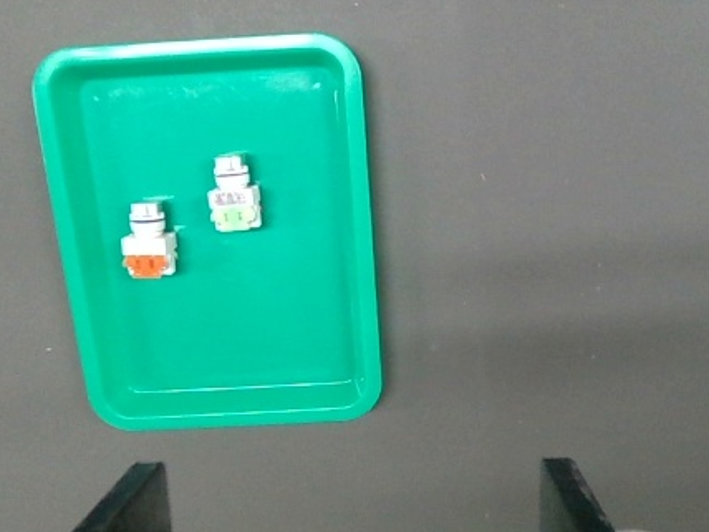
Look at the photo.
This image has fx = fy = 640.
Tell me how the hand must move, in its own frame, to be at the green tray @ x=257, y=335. Left 11.9 cm, down 4.3 cm, forward 42.1 cm
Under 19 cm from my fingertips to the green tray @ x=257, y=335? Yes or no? No
